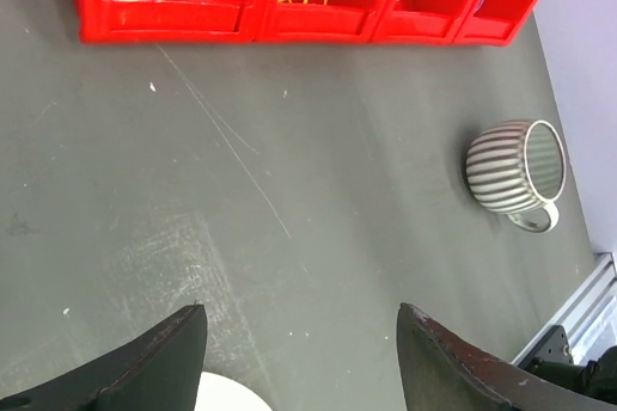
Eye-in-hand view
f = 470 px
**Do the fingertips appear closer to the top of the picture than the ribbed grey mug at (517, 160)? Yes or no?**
no

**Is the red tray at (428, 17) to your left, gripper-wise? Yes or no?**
no

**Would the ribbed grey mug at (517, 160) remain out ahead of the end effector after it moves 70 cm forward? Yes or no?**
no

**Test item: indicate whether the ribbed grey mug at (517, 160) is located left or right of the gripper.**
right

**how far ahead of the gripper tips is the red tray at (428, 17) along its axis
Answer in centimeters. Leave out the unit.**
36.4

